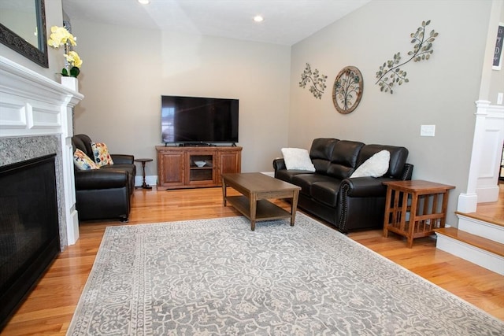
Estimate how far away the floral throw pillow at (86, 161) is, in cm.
320.7
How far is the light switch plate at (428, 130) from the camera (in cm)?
311.7
